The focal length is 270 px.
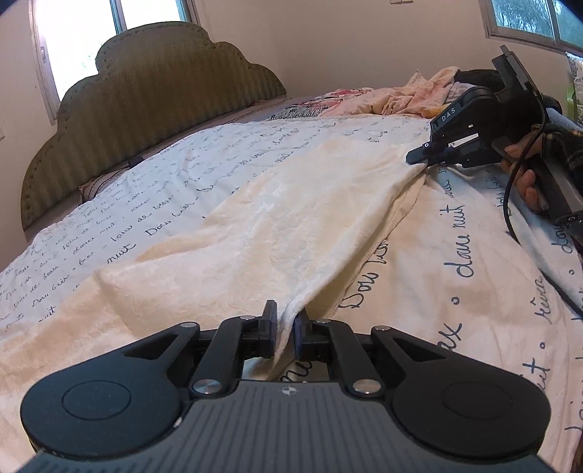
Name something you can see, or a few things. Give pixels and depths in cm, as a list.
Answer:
- script-printed bedspread [473,291]: 14.1 cm
- headboard [146,109]: 129.1 cm

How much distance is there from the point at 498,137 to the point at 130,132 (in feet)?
5.305

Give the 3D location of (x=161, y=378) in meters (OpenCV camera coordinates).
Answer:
(-0.032, 0.034, 0.058)

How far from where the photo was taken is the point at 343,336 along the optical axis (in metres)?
0.094

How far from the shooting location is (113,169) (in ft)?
4.004

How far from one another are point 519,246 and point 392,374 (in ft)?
0.582

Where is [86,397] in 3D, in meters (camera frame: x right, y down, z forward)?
(-0.048, 0.037, 0.044)

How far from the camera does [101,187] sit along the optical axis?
3.059 ft

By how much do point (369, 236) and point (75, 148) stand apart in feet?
4.965

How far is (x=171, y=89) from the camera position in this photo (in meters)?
1.371

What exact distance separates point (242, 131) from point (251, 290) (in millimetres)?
624

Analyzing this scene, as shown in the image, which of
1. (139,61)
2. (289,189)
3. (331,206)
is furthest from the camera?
(139,61)

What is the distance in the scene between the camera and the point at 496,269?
14.8 centimetres

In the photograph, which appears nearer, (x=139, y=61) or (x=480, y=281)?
(x=480, y=281)

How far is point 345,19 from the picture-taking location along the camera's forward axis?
1443 millimetres

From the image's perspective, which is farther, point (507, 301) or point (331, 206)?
point (331, 206)

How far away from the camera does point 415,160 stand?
0.292 meters

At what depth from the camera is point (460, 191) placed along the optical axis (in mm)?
236
